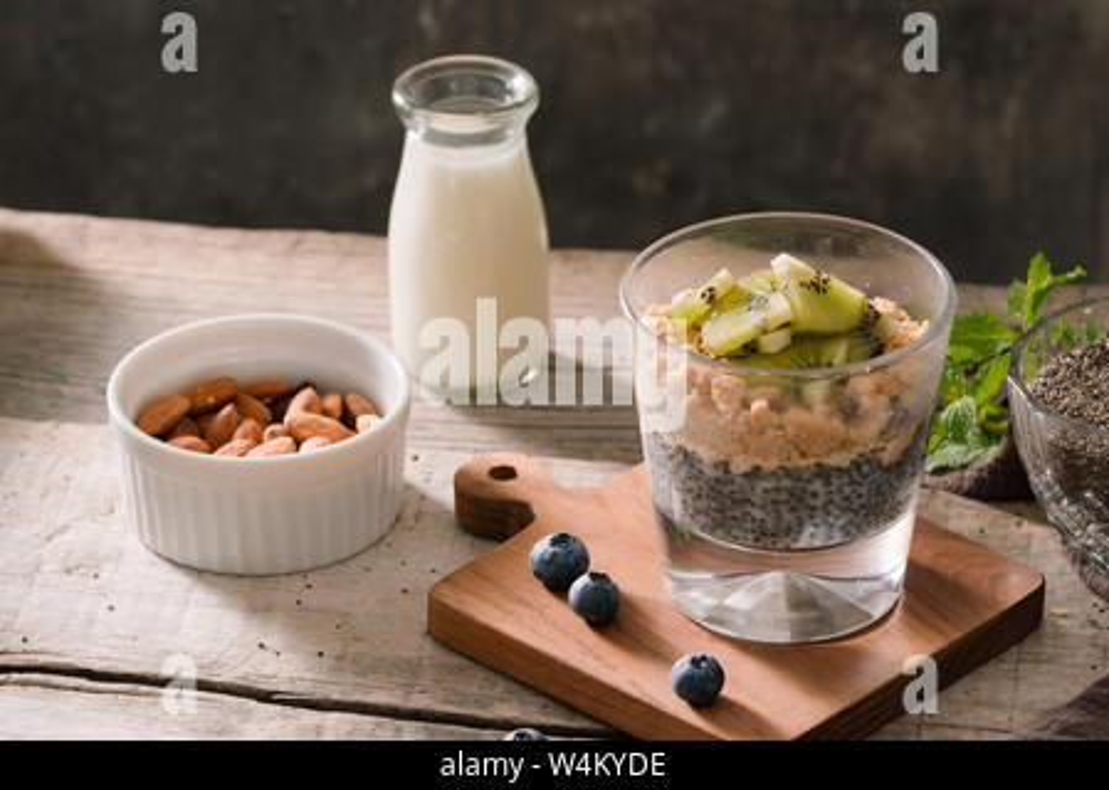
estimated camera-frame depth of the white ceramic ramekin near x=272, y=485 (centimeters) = 75.5
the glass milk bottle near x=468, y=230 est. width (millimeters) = 49
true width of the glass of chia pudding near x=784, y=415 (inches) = 3.0
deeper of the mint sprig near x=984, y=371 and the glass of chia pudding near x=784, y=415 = mint sprig
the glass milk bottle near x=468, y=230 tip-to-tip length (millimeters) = 110
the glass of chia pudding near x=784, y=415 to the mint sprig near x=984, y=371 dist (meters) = 0.135
